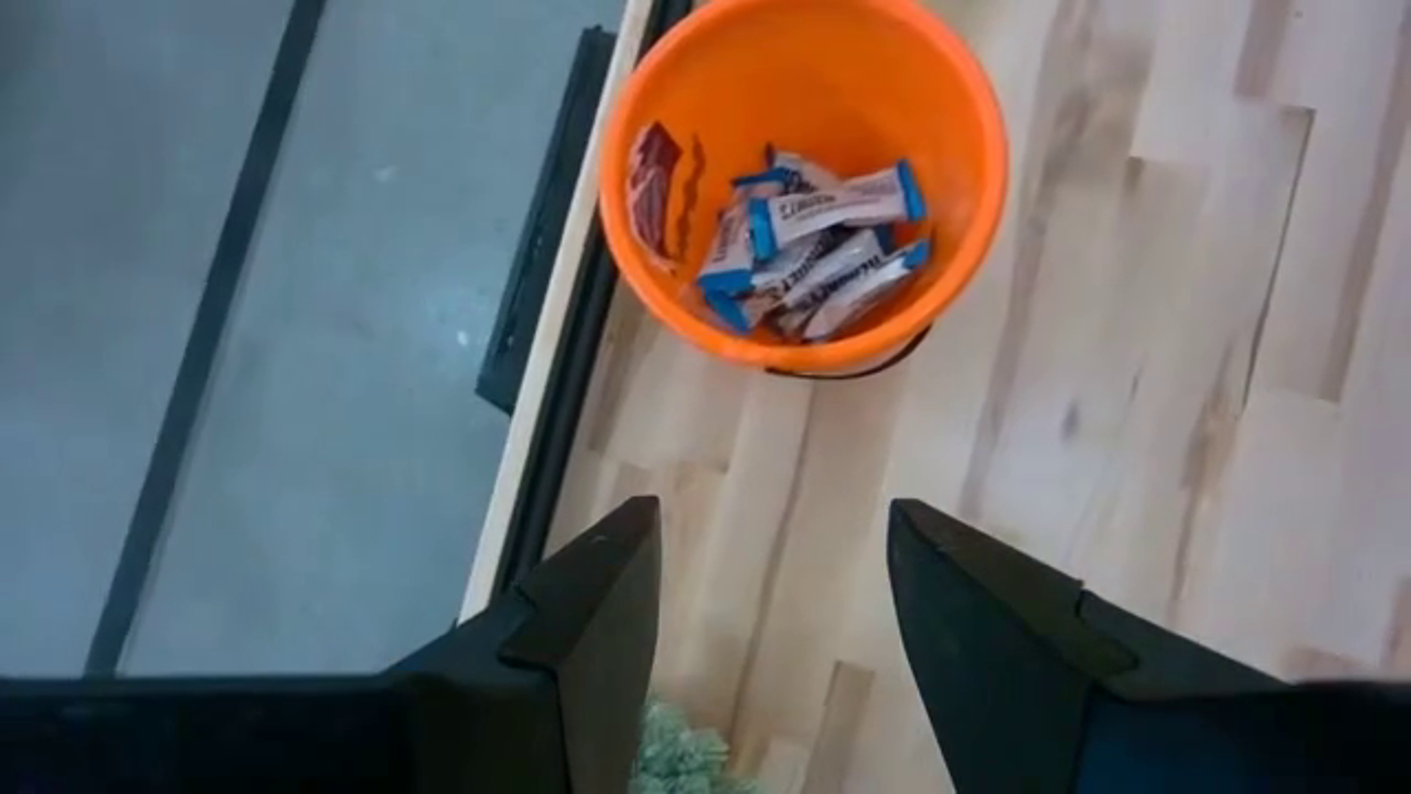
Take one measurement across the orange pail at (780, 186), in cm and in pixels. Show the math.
True size ≈ 16.6 cm
Opposite edges: (600, 186), (1004, 186)
Size in pixels = 1004 - 600 = 404 px
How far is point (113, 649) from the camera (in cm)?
144.5
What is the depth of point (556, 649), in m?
0.062
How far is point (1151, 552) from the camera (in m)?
0.386
